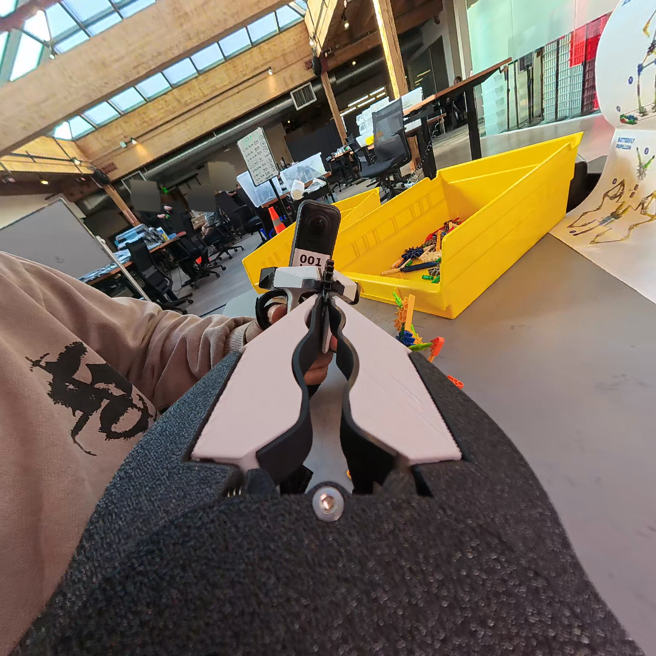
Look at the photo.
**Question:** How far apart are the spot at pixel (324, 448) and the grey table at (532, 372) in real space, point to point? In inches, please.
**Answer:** 7.3 in or so.

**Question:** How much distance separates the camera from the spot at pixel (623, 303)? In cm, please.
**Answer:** 24.4 cm, roughly.

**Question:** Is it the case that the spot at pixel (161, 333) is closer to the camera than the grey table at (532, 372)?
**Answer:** Nope.

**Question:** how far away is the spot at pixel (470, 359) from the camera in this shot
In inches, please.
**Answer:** 10.3 in.

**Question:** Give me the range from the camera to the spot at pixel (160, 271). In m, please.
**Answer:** Somewhere near 3.553 m.

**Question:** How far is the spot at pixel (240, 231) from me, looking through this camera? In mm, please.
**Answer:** 4362 mm.

